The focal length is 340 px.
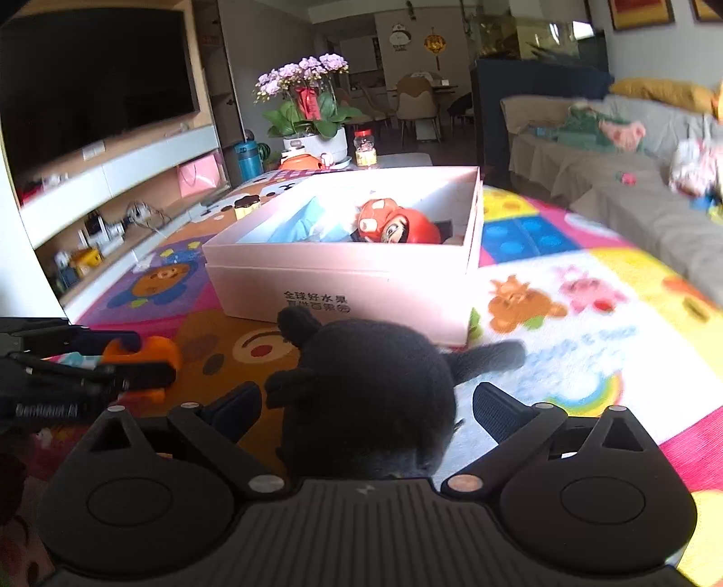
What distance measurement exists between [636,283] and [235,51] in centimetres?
370.4

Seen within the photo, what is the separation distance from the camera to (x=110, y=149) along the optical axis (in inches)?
55.50

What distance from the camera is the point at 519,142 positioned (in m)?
1.49

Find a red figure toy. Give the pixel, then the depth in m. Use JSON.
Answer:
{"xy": [398, 224], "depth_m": 0.271}

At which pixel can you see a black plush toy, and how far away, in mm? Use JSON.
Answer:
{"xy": [371, 393], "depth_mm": 110}

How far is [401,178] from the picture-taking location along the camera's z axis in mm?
335

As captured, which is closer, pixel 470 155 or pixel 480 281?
pixel 480 281

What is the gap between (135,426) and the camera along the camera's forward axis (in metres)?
0.06

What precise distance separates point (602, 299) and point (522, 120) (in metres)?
1.84

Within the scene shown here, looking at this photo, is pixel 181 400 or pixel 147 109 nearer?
pixel 181 400

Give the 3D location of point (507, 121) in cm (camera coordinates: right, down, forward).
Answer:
(81.0, -104.9, 159.5)

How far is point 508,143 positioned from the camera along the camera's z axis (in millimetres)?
1803

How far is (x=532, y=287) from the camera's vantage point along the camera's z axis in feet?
0.79

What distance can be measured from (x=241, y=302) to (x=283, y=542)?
23.6 cm

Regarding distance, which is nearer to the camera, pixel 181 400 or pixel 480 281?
pixel 181 400

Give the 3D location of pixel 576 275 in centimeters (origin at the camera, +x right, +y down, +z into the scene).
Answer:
(17.5, -2.5, 24.0)

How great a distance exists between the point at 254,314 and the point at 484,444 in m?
0.19

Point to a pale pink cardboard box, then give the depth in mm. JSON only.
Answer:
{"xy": [344, 289], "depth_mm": 212}

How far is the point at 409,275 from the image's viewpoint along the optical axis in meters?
0.19

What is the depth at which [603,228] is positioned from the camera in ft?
1.03
